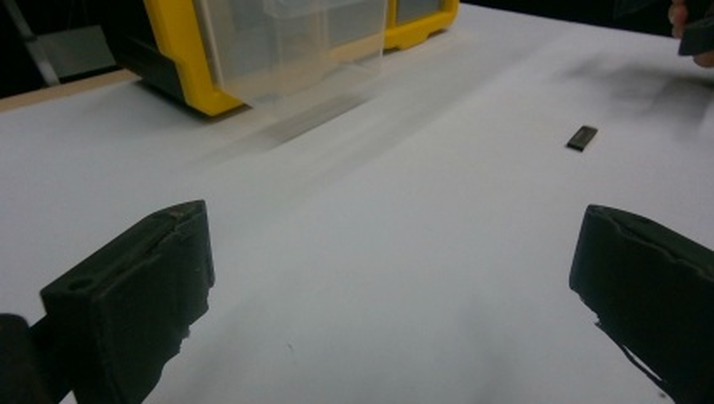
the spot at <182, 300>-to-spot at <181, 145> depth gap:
7.4 inches
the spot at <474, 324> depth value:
6.1 inches
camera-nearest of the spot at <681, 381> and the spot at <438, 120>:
The spot at <681, 381>
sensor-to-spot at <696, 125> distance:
11.6 inches
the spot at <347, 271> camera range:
6.9 inches
